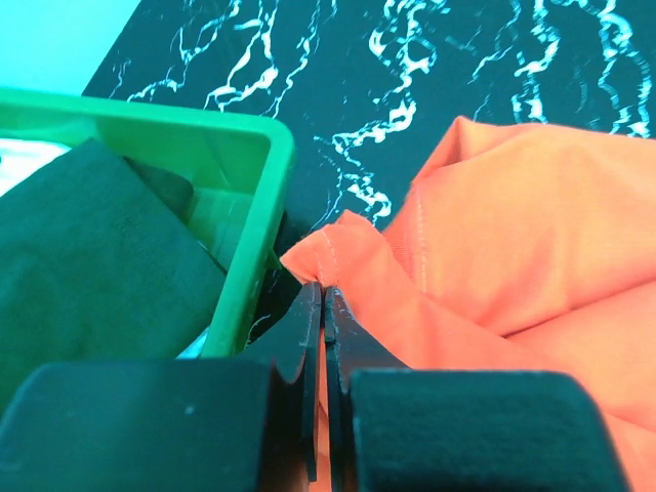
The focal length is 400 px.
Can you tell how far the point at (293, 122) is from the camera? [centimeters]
It's about 28.1 cm away.
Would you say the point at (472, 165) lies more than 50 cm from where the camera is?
No
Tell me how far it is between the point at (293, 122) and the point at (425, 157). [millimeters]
Estimated: 95 mm.
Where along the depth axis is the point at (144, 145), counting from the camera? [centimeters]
The point at (144, 145) sits about 22.8 cm away.
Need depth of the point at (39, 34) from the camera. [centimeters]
The depth is 30.4 cm.
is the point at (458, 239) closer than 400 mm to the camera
Yes
